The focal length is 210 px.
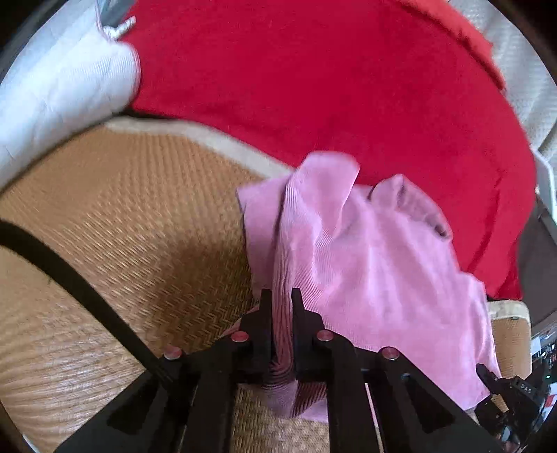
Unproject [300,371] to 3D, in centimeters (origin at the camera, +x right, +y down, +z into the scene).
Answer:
(0.8, 5.0, 6.8)

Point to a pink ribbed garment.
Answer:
[366, 251]

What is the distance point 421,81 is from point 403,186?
0.173 m

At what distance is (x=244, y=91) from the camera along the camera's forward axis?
242 millimetres

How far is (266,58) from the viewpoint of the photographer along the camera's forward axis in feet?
0.709

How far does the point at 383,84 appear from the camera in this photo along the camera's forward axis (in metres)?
0.214

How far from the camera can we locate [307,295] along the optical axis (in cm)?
14.0

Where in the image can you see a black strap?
[70,272]

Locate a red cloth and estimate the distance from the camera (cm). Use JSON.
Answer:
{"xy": [313, 87], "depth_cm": 23.2}

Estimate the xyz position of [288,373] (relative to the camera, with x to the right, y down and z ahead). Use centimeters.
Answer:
(0.4, 6.3, 8.5)

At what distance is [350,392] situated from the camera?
1.94 inches

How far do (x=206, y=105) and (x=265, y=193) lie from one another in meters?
0.184

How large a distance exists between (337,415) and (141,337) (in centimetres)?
12.6

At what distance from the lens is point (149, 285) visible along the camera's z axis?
0.421 feet

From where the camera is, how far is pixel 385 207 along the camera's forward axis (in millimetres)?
256

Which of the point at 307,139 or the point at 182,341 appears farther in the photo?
the point at 307,139

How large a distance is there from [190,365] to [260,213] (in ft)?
0.459

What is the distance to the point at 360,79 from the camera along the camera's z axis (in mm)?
217

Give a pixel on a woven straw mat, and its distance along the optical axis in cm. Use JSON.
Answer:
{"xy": [122, 208], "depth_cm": 14.6}

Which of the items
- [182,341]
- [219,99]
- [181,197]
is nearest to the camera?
[182,341]

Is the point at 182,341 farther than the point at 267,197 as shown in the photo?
No
